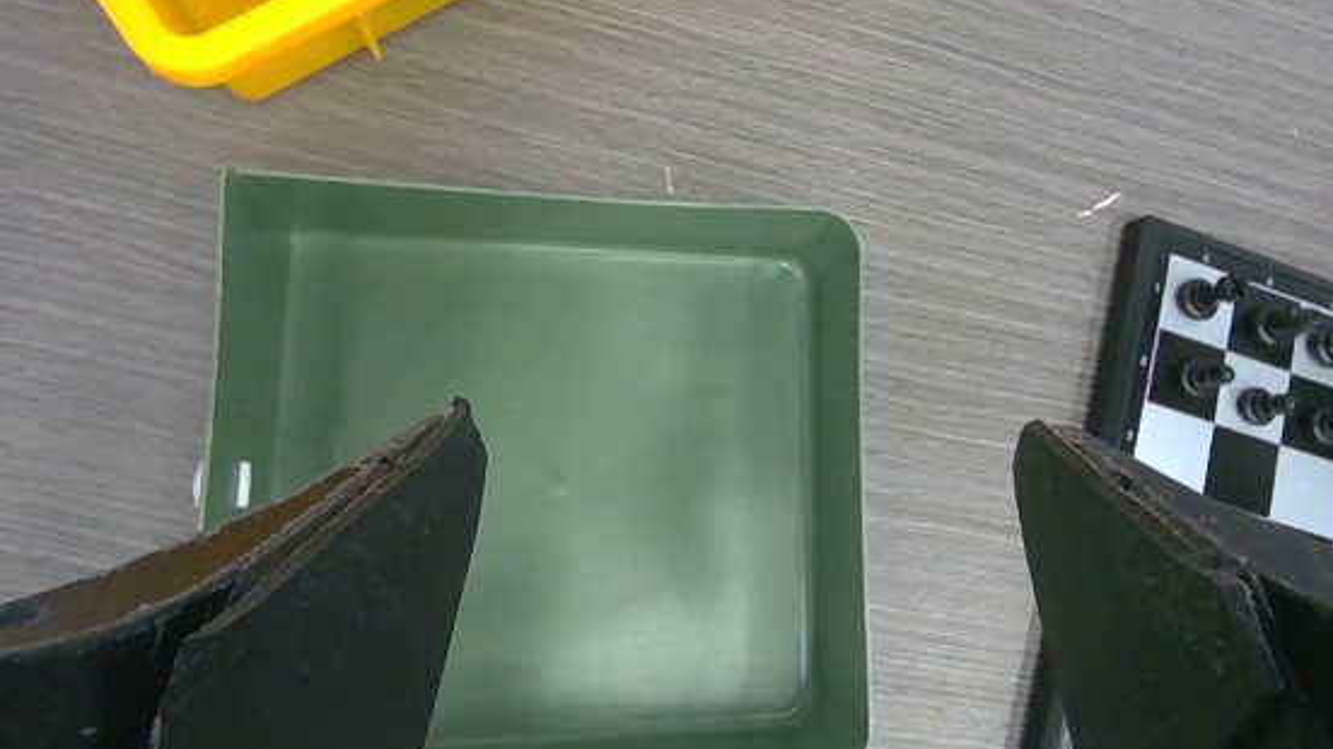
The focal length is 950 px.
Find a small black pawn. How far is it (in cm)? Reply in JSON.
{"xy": [1198, 298], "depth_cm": 38.8}
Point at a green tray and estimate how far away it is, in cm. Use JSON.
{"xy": [653, 358], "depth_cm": 35.3}
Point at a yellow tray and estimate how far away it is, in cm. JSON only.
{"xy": [218, 42], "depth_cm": 28.1}
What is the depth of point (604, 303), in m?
0.353
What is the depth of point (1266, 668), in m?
0.078
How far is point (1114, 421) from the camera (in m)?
0.376
